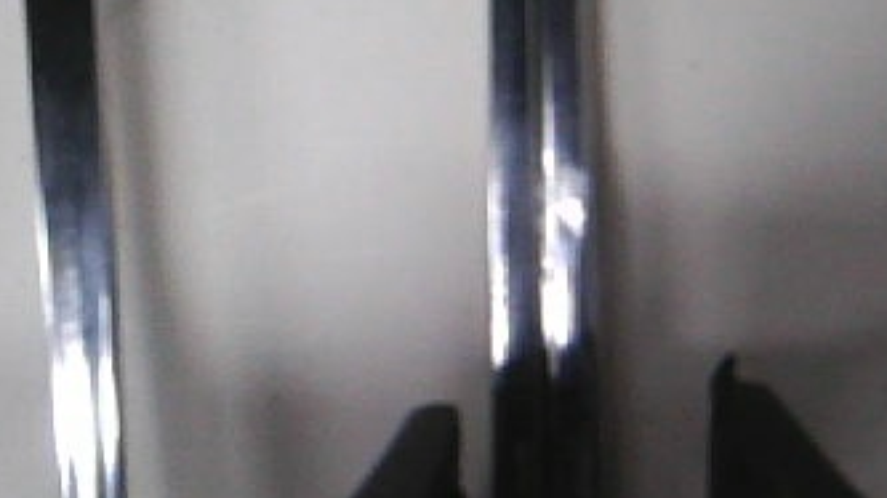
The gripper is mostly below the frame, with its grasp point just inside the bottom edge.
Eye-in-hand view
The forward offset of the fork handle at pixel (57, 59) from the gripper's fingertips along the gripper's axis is 0.024 m.
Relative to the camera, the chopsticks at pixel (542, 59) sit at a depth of 0.125 m.
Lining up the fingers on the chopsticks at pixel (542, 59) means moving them 0.006 m left and 0.034 m up.
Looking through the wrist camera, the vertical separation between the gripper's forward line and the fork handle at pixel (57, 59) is 0.033 m up.
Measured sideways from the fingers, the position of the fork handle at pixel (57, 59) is 0.053 m left.
